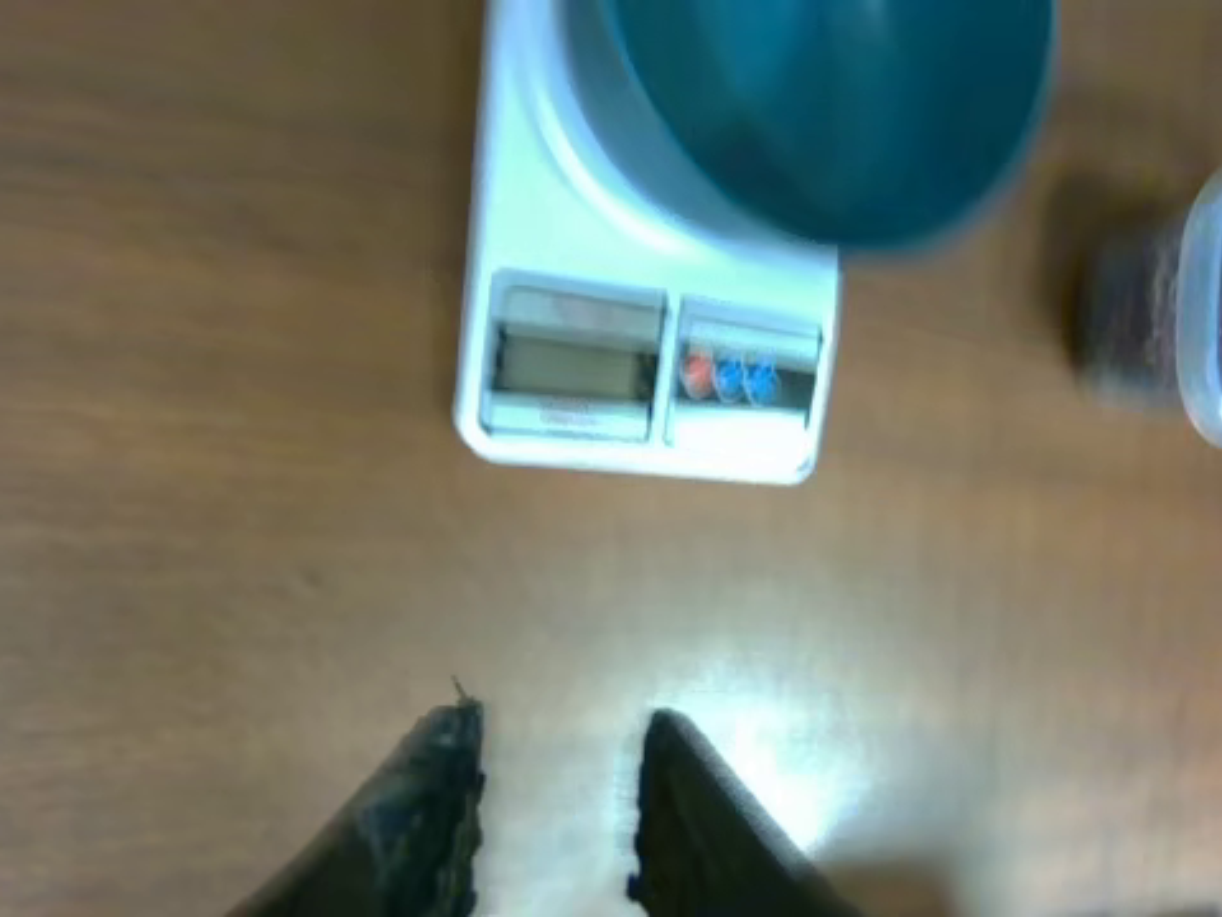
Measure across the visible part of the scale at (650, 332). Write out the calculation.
Actual size ≈ 12.0 cm
Edge pixels: (471, 226), (837, 255)
Size in the image = √((837 − 471)² + (255 − 226)²) = 367 px
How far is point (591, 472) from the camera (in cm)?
32.2
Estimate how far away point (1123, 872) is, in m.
0.474
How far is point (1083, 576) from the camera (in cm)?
44.5
